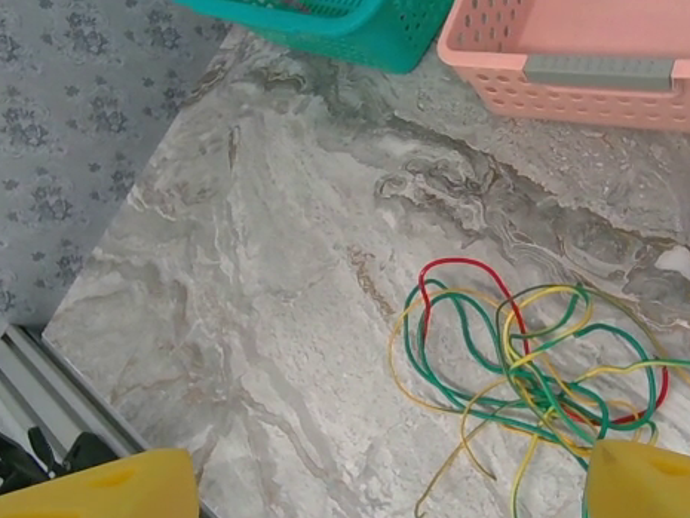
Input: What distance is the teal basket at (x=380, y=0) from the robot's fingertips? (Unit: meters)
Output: 0.348 meters
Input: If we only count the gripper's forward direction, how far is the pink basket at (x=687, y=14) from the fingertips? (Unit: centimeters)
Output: 34.6 centimeters
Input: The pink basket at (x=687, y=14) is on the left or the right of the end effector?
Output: Right
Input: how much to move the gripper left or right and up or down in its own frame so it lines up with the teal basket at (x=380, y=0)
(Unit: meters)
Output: 0.003 meters left, then 0.060 meters up
